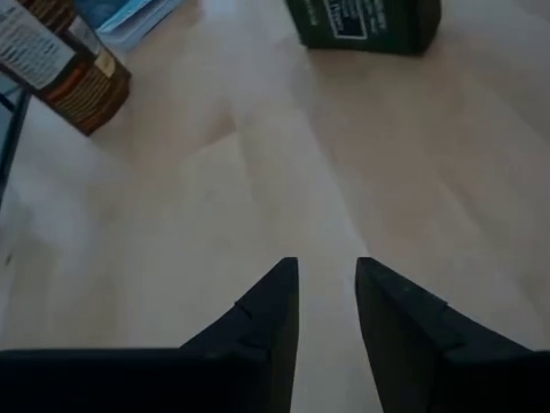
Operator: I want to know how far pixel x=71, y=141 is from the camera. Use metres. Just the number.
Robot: 0.309
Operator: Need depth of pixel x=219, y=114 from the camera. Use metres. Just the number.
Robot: 0.248
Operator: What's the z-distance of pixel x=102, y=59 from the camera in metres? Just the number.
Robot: 0.292
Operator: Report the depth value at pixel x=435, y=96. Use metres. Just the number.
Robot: 0.184
